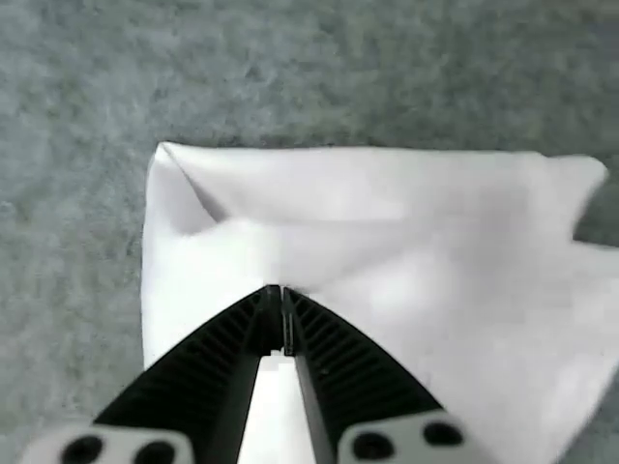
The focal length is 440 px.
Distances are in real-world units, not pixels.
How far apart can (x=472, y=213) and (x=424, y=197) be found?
0.76 inches

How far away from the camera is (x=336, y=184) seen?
0.529 feet

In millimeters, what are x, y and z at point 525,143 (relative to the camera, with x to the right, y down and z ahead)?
(80, -30, 156)

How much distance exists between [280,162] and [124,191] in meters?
0.059

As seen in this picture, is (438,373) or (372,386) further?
(438,373)

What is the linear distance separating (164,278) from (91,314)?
40 millimetres

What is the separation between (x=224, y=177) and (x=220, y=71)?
3.6 cm

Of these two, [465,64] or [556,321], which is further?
[556,321]

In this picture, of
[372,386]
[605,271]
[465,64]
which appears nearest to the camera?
[372,386]

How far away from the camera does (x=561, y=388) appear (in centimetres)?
18.7

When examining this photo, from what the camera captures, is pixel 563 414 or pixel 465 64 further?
pixel 563 414

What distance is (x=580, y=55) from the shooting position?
14.5 centimetres

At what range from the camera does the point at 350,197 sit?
16.2 centimetres

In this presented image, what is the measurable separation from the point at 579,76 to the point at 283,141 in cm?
10.2

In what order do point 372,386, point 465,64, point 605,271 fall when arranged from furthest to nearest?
1. point 605,271
2. point 465,64
3. point 372,386

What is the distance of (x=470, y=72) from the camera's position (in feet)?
0.483

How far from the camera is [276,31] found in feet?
0.469

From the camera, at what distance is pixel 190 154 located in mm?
157

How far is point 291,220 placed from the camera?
163 millimetres

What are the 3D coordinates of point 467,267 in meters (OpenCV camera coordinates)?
(0.064, 0.015, 0.166)

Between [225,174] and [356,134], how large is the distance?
49 mm

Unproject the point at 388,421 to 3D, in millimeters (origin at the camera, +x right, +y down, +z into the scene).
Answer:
(16, 34, 78)

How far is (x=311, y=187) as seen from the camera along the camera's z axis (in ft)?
0.531
